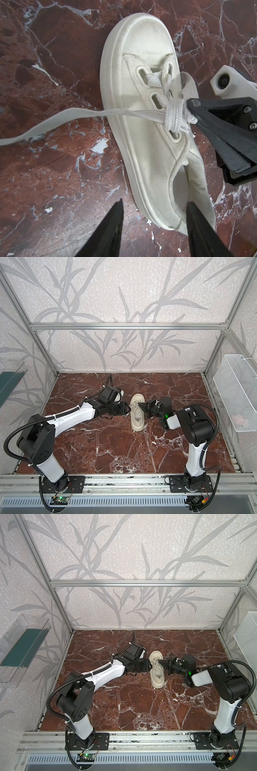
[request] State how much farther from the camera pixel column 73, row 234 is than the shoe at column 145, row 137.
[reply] 2.8 centimetres
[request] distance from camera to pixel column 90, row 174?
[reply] 18.3 centimetres
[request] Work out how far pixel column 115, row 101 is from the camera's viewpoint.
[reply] 15.9 centimetres
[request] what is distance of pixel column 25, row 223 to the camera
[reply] 16.2 centimetres
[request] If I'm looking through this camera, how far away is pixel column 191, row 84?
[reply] 15.6 centimetres
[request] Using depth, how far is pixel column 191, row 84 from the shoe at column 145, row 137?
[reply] 7.9 centimetres
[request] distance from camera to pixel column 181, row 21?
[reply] 23.6 centimetres
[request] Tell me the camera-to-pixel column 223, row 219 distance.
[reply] 26.5 centimetres
